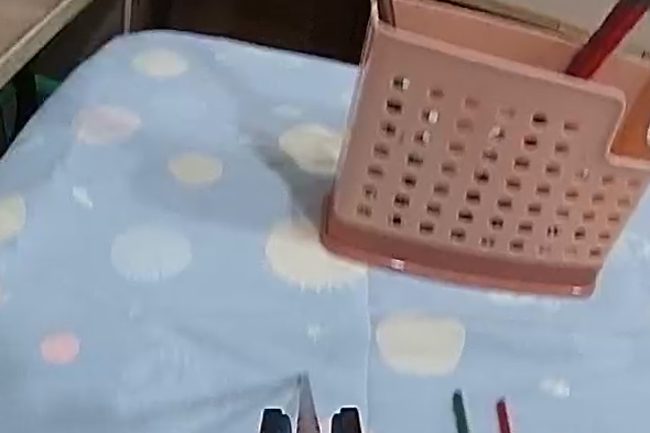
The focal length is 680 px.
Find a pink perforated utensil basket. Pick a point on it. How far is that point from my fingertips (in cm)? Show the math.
Where the fingertips would meet: pixel (310, 427), depth ≈ 13.1 cm
Pink perforated utensil basket: pixel (483, 165), depth ≈ 35.6 cm
Forward = object depth - fingertip depth = 35.6 - 13.1 = 22.5 cm
Right of the fingertips ≈ 9.3 cm
Down from the fingertips ≈ -8.1 cm
Straight-line distance = √(forward² + right² + down²) = √(22.5² + 9.3² + (-8.1)²) = 25.7 cm
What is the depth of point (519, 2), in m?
0.729
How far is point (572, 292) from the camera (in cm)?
41.9
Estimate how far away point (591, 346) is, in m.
0.386
